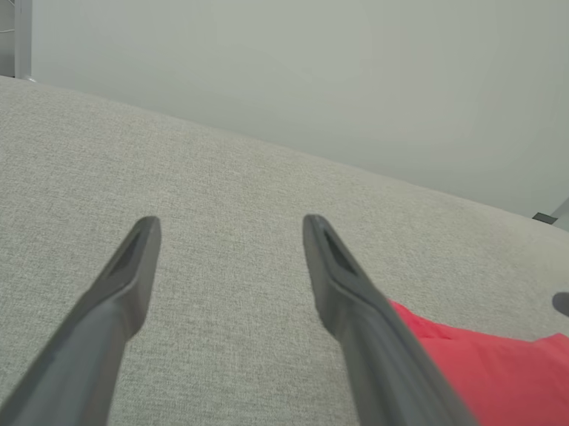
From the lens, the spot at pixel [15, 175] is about 24.7 centimetres away.
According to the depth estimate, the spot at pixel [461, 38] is 66.1 centimetres from the camera.
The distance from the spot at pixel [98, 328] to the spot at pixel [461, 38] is 75.5 centimetres.
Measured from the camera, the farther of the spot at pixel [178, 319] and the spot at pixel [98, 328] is the spot at pixel [178, 319].
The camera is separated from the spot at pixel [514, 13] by 64.6 centimetres.
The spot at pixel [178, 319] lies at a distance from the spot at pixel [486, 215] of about 51.3 centimetres.
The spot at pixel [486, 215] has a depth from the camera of 58.3 centimetres.
